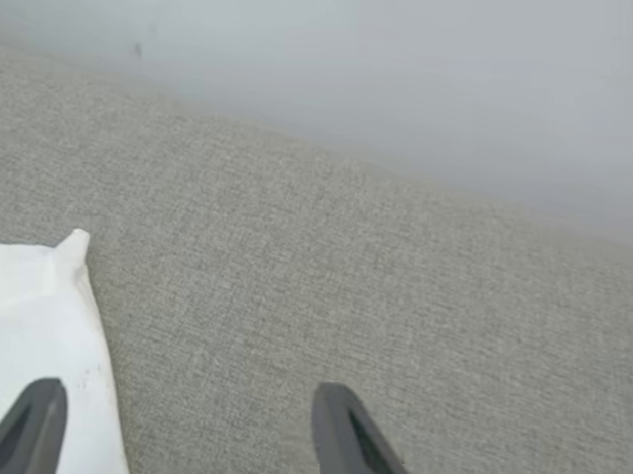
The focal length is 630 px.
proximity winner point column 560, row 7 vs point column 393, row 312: Point column 393, row 312.
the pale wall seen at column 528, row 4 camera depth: 379 millimeters.
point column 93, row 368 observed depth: 182 millimeters.
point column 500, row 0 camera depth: 380 millimeters.
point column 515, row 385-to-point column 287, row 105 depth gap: 243 millimeters.
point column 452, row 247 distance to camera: 263 millimeters.
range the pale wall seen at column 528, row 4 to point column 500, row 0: 15 millimeters.
